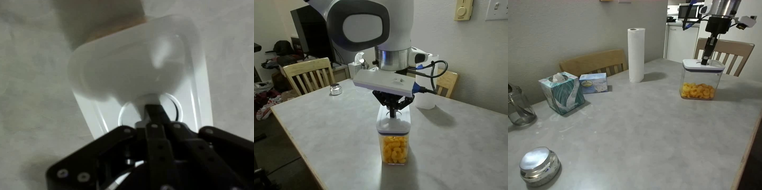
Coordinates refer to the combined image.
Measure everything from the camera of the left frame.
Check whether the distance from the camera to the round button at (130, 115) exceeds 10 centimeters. Yes
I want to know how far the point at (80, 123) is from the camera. The image puts the point at (80, 123) at a depth of 35.6 centimeters.
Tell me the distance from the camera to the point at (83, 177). The distance between the lens and the point at (83, 177) is 8.6 centimeters.
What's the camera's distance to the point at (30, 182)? The distance from the camera to the point at (30, 182) is 40.7 centimeters.
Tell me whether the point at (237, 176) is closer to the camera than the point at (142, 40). Yes
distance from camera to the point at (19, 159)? The depth of the point at (19, 159) is 37.9 centimeters.
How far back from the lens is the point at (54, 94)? The camera depth at the point at (54, 94) is 32.8 centimeters.
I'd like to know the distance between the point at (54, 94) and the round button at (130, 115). The point at (54, 94) and the round button at (130, 115) sit about 19.9 centimeters from each other.
